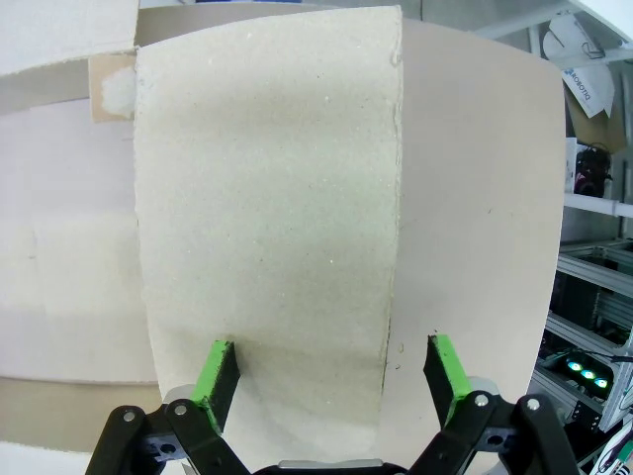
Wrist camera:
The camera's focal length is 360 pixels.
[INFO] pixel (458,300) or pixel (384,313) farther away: pixel (458,300)
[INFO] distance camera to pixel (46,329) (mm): 247
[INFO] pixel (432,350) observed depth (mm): 129
